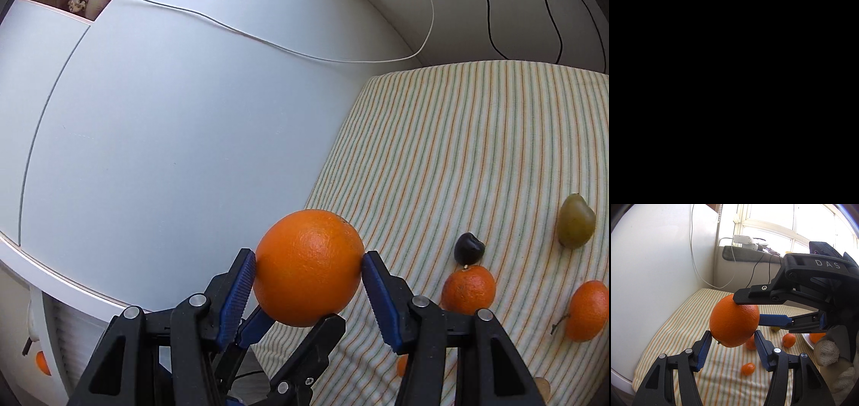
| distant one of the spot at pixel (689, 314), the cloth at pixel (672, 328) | The spot at pixel (689, 314) |
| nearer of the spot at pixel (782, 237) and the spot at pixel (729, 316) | The spot at pixel (729, 316) |
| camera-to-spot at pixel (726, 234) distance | 490 mm |
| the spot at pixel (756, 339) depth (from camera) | 103 mm |
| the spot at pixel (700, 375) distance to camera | 131 mm |
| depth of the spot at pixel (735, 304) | 97 mm |
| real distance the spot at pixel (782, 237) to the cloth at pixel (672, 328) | 1405 mm |
